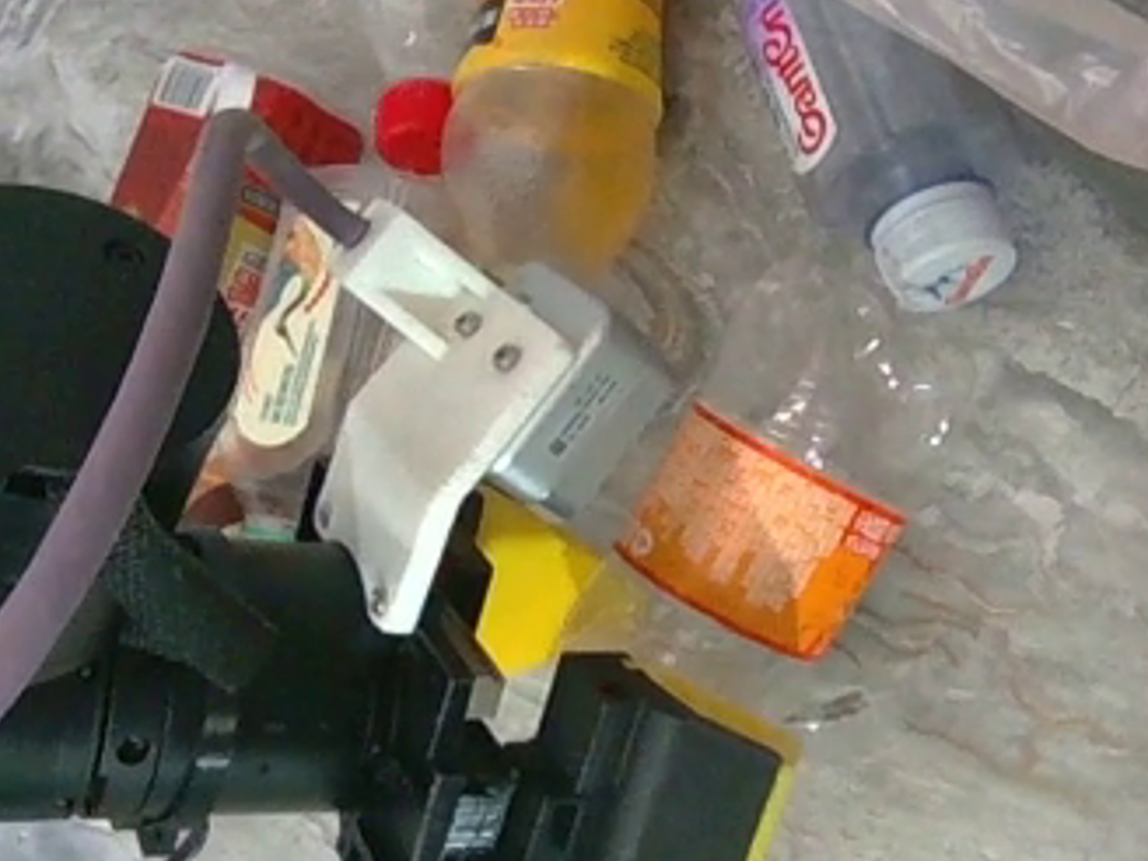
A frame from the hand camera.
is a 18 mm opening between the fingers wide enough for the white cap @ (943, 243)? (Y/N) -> N.
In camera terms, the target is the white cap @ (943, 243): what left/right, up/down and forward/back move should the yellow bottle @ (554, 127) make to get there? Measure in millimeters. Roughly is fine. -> right by 93; down by 41; back by 75
